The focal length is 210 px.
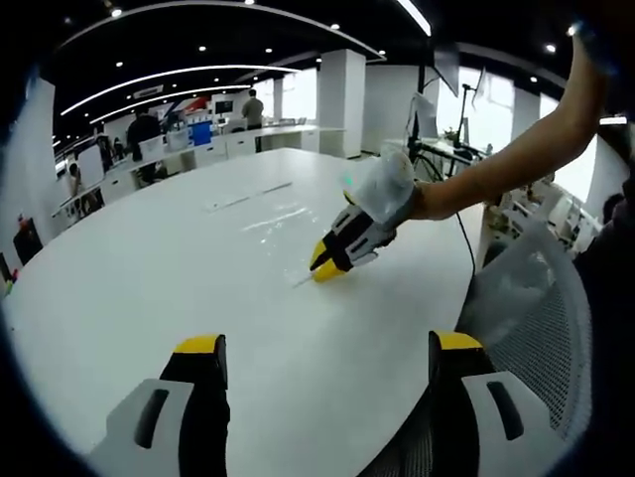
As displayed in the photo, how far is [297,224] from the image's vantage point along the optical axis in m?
0.46

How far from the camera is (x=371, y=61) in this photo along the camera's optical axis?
142.25 inches

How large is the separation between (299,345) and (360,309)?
96 mm

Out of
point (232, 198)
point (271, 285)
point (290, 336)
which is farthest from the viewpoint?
point (232, 198)

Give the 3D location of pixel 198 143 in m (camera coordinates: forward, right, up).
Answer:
(1.870, -1.380, 1.064)

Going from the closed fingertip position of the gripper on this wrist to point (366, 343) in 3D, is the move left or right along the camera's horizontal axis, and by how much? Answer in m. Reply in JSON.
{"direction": "right", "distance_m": 0.055}

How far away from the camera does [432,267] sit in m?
0.34

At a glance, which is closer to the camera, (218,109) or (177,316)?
(177,316)

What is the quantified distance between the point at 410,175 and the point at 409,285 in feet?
0.61

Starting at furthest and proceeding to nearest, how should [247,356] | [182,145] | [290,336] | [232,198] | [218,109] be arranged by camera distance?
1. [218,109]
2. [182,145]
3. [232,198]
4. [290,336]
5. [247,356]

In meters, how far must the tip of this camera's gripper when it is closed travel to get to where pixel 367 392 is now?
0.13

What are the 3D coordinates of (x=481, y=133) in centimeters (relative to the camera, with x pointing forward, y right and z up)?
(119.1, 130.1, 86.5)

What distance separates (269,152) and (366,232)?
1120 mm

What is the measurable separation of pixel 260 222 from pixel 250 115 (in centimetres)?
435.8

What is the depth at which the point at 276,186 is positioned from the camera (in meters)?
0.66

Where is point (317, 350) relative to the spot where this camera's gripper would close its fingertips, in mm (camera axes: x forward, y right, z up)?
(95, -3, -77)

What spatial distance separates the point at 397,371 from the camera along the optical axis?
193 millimetres

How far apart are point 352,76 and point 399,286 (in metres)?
4.65

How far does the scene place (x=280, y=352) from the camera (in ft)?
0.70

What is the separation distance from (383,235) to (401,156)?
98 millimetres

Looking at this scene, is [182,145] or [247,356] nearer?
[247,356]

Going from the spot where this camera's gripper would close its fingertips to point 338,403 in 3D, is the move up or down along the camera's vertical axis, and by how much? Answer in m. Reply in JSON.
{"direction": "down", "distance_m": 0.115}

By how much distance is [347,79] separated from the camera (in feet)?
11.02

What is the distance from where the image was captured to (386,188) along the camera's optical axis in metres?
0.20

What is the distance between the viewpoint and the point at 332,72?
340.9 cm

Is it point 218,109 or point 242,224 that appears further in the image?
point 218,109

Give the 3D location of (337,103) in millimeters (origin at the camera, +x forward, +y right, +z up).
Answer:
(3718, 308, 2809)
